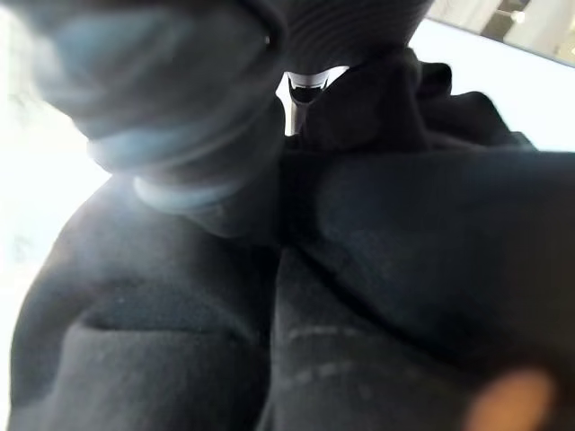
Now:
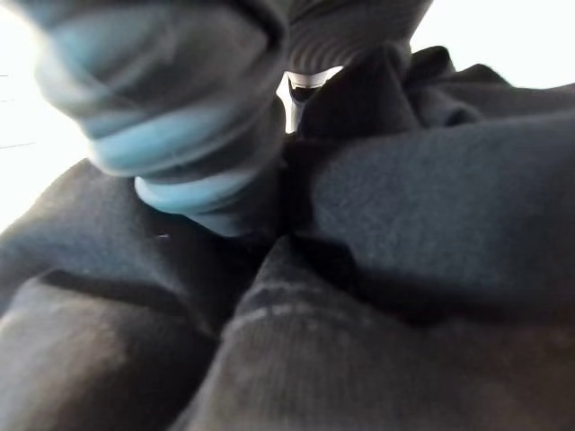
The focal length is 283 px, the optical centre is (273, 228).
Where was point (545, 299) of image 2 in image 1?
out of view
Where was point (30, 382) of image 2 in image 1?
out of view
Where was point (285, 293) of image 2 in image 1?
moved
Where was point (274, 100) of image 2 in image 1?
on the gripper
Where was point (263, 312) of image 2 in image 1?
moved
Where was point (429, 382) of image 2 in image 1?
out of view
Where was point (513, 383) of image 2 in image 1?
out of view
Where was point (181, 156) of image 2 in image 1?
moved
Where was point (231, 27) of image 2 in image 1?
on the gripper
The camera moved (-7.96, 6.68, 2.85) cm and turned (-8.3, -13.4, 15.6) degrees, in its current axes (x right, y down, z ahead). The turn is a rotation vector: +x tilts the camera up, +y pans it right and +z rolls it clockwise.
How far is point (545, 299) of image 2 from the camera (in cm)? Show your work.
Same point in image 1: out of view, so can't triangulate
Depth by eye ≈ 7.0 cm
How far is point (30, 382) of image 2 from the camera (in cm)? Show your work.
Same point in image 1: out of view, so can't triangulate
Depth by eye ≈ 7.2 cm
